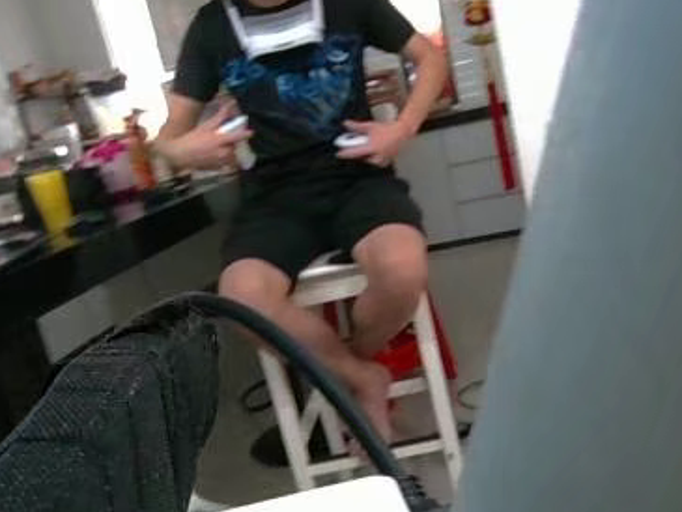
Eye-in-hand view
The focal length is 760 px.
[request] Which one is farther, camera-wise: the spot at pixel (x=412, y=238) or the spot at pixel (x=184, y=370)?
[reply] the spot at pixel (x=412, y=238)
[request] Estimate the camera's range to the spot at pixel (x=301, y=85).
[reply] around 139.3 centimeters
[request] For this image, determine the depth of the spot at pixel (x=178, y=376).
[reply] around 8.8 centimeters
[request] Is the spot at pixel (x=174, y=355) more distant from the camera than 4 centimeters? (yes/no)
[reply] yes
